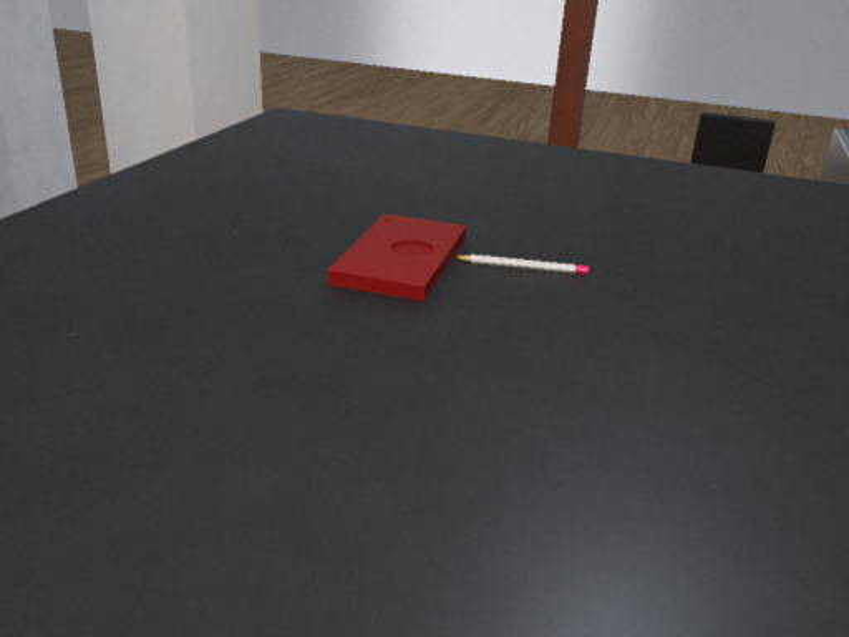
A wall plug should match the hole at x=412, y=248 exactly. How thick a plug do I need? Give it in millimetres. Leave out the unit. 41
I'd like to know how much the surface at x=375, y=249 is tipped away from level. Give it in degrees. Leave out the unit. 0
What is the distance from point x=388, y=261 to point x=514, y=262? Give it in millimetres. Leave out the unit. 126
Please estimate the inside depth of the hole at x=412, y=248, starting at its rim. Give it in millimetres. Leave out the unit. 3
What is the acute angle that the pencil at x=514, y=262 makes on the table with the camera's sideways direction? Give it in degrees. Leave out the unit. 8
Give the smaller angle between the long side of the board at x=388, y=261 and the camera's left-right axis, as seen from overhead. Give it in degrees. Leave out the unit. 74
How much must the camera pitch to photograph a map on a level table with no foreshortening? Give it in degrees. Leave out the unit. 63
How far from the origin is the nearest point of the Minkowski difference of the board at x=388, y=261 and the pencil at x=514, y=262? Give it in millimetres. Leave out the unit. 5
